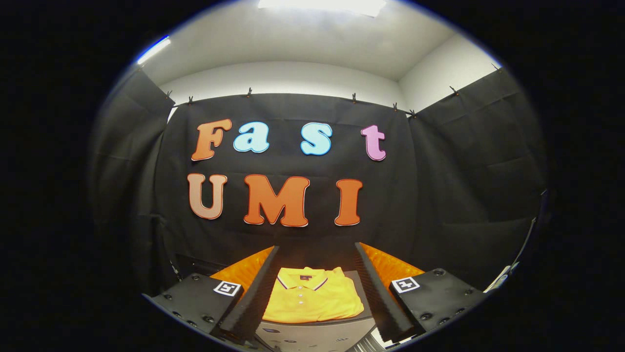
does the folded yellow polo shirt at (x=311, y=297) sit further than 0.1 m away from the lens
yes

